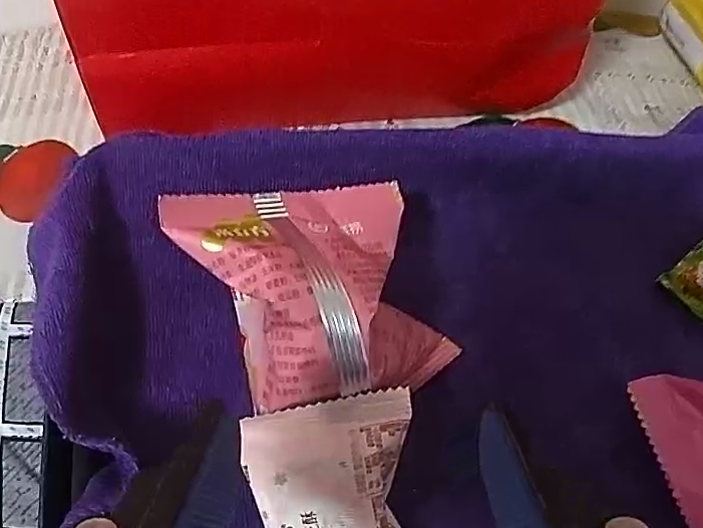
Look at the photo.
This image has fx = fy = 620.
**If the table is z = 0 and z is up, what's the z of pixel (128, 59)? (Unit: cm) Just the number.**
4.7

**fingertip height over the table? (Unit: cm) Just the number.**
7.6

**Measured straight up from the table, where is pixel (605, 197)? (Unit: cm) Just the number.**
1.9

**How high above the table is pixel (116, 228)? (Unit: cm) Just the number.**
2.4

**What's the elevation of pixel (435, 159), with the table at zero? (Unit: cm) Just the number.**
3.1

